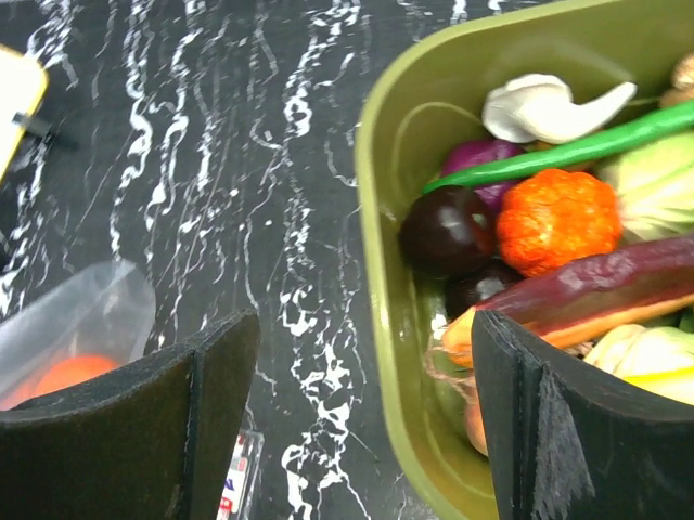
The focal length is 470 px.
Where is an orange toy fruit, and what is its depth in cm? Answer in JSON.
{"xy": [560, 226], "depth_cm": 28.5}
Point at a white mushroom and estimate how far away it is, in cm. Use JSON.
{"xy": [531, 113], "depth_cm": 30.3}
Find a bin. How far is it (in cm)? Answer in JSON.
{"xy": [601, 42], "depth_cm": 27.9}
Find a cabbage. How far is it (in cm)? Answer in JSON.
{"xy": [681, 184], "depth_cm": 28.6}
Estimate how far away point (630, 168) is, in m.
0.302
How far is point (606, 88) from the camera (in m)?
0.323
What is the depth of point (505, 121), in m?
0.319
